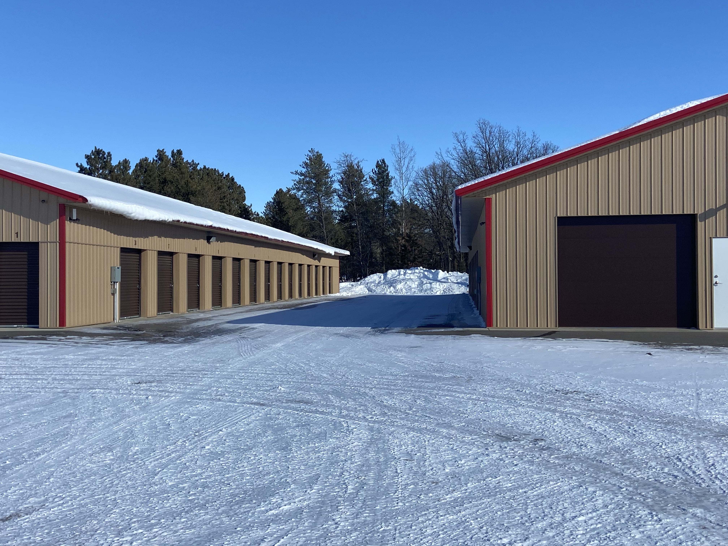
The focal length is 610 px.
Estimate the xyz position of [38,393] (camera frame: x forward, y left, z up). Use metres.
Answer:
(7.56, 4.05, -1.49)

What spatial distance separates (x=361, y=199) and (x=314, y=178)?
19.0 feet

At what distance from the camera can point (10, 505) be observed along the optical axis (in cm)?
389

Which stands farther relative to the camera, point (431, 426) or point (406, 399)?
point (406, 399)

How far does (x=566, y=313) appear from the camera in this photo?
1489cm

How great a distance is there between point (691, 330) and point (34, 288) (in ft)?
55.0

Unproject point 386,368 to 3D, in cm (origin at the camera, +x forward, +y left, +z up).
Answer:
(941, -34, -148)

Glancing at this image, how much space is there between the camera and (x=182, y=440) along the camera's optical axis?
5.41 meters

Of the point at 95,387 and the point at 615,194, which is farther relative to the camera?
the point at 615,194

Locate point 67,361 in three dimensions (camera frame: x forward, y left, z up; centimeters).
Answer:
(1025, 500, -150)

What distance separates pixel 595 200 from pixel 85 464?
42.8 ft

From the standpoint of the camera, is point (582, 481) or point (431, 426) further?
point (431, 426)

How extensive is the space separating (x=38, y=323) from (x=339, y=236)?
4952cm

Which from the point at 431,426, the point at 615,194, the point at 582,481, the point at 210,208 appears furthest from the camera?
the point at 210,208

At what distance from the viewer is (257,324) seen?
1764 cm

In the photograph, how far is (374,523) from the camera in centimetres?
361

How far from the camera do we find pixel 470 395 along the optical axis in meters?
7.36

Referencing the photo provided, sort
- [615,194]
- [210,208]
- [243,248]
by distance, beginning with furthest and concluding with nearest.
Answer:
[210,208] > [243,248] > [615,194]

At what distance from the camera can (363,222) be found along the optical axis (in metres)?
67.2

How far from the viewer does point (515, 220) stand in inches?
587

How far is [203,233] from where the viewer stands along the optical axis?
24.3 m

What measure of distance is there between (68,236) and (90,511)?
13.9 meters

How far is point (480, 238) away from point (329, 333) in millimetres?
6835
